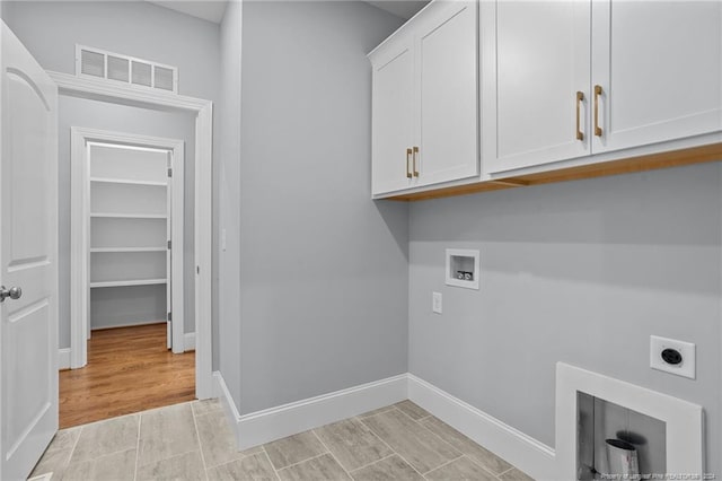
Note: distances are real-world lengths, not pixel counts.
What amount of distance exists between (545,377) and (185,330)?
3.41m

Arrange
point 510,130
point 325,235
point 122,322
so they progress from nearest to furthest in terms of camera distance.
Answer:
point 510,130, point 325,235, point 122,322

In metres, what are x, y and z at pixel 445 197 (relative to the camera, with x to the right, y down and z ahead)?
(0.51, -0.27, 2.23)

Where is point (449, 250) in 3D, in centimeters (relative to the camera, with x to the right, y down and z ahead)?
(54, 6, 221)

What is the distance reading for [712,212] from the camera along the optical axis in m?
1.19

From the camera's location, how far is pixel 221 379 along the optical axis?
249 cm

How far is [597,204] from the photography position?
1.50 m

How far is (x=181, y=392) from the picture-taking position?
275 cm

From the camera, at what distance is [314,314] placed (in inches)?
87.0

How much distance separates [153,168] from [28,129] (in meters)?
3.29

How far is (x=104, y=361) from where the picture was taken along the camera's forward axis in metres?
3.40

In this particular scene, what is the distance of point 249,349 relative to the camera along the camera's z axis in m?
2.02

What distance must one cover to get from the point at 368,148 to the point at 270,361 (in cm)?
145

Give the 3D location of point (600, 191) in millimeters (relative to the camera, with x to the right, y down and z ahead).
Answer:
(981, -201, 1494)

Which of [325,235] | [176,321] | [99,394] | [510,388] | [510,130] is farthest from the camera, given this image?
[176,321]

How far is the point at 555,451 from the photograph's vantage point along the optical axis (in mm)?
1632

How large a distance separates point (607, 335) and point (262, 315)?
165 centimetres

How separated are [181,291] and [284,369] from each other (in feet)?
7.21

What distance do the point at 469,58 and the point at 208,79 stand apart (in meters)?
1.92

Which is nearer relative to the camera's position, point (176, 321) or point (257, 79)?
point (257, 79)

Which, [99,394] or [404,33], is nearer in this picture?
[404,33]

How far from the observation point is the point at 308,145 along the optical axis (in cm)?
219

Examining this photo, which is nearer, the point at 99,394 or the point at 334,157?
the point at 334,157
